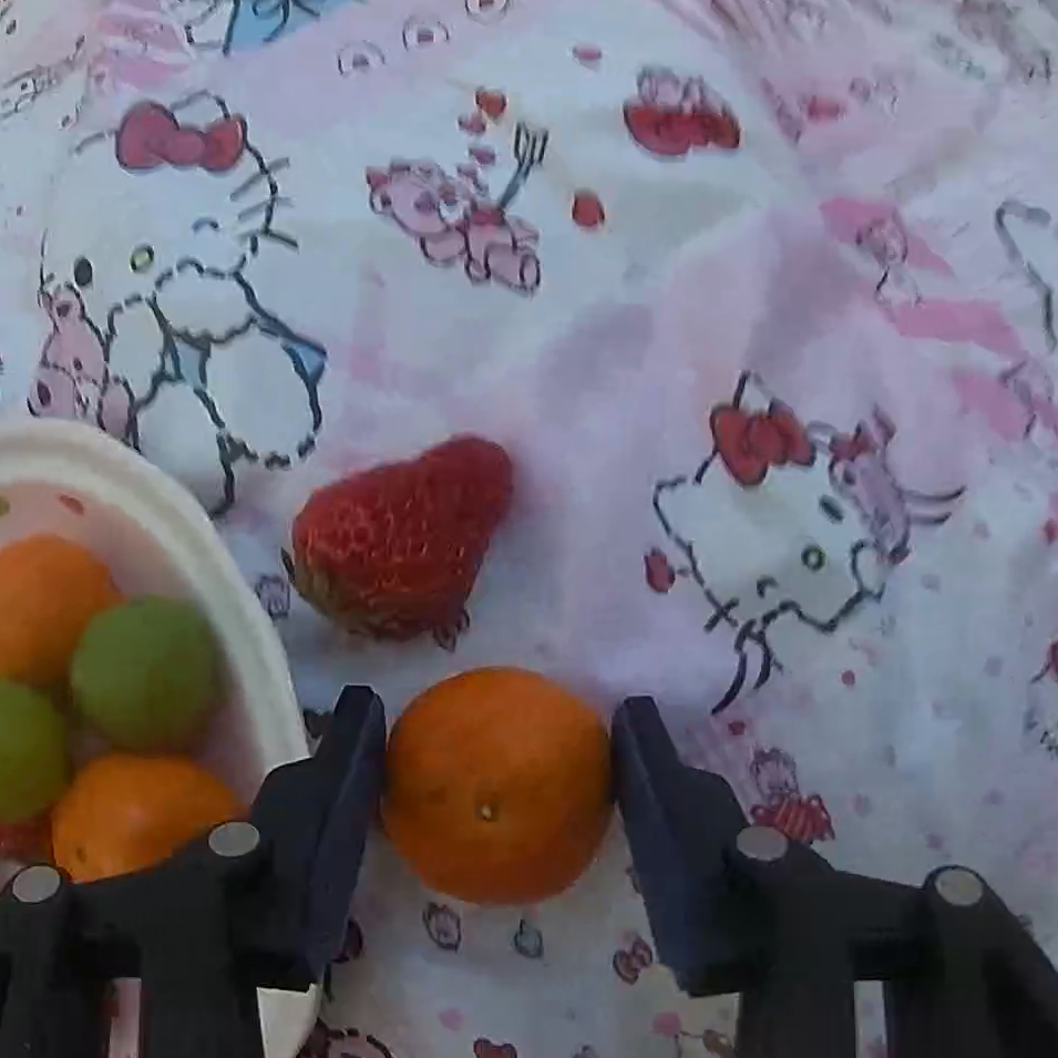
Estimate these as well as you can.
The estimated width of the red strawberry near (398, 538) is 3.4 cm.
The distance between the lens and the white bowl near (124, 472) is 13.7 cm.
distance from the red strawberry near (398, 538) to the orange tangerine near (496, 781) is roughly 4.5 cm
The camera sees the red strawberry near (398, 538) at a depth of 11.9 cm.
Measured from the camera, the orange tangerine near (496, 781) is 10.3 cm away.
